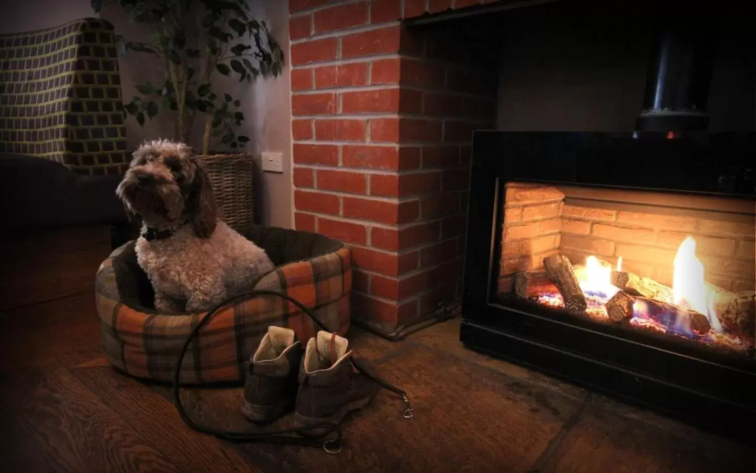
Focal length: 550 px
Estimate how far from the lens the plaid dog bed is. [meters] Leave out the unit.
1.326
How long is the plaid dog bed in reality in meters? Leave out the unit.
0.632
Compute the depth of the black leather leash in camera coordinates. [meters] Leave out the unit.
1.147
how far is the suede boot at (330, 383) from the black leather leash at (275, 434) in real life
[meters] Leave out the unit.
0.151
